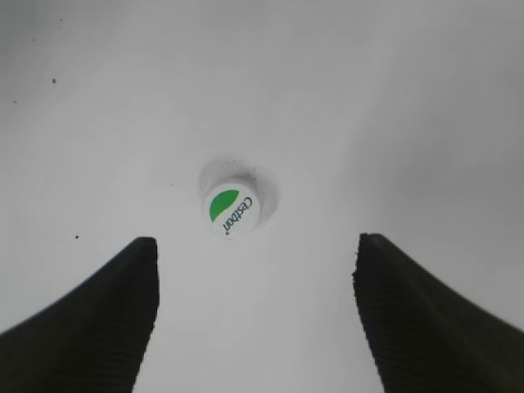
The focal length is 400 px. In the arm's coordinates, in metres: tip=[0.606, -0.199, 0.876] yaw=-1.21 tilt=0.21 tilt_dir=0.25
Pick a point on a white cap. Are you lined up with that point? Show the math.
White cap: pixel (232, 204)
Spot straight below the gripper: (252, 195)
Error right in the image ≈ -0.010 m
Error up in the image ≈ -0.005 m
Image right, in the arm's axes = (cos(yaw), sin(yaw)) = (cos(-1.21), sin(-1.21)) = (0.353, -0.936)
Image up, in the arm's axes = (-sin(yaw), cos(yaw)) = (0.936, 0.353)
Move = error right × image right + error up × image up = -0.010 × (0.353, -0.936) + (-0.005) × (0.936, 0.353) = (-0.008, 0.008) m
New position = tip + move = (0.606, -0.199) + (-0.008, 0.008) = (0.598, -0.191) m
Length of the move = √((-0.008)² + 0.008²) = 0.011 m
Lined up (within 0.02 m)? 0.011 < 0.02, so yes
